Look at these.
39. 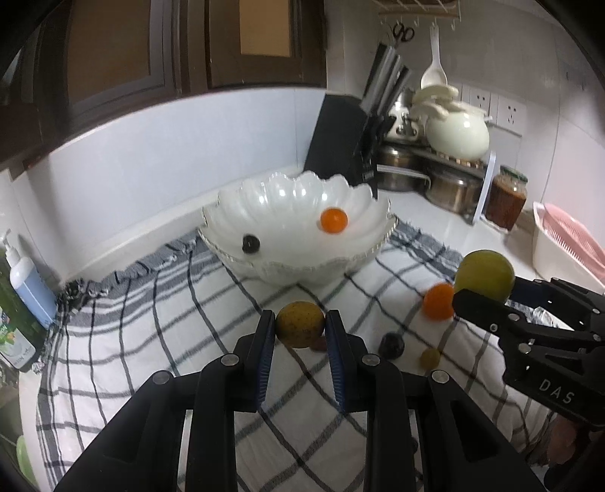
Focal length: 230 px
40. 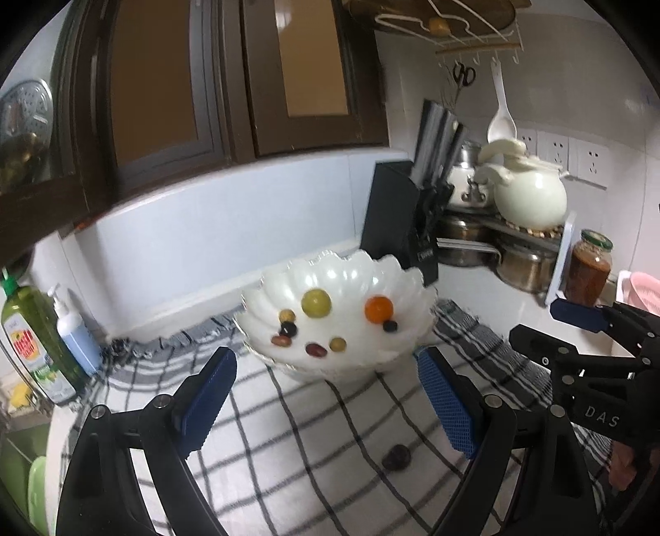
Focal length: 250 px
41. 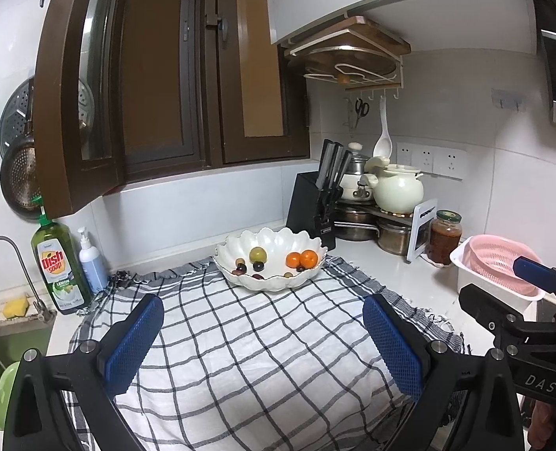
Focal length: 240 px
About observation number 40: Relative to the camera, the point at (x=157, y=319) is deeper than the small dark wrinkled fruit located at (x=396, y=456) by 0.202 metres.
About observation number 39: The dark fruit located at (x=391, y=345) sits 0.203 metres from the camera.
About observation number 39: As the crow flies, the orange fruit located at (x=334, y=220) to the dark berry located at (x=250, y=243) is 0.134 metres.
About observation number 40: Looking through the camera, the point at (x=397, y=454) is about 0.189 metres away.
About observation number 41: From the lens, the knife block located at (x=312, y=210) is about 0.668 metres away.
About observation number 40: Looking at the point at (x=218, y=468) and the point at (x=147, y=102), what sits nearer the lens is the point at (x=218, y=468).
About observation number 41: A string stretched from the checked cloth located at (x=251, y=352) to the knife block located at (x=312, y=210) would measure 0.416 metres.
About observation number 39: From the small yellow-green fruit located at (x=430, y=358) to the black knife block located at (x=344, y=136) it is 0.376 metres.
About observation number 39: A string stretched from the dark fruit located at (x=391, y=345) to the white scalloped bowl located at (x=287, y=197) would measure 0.325 metres.
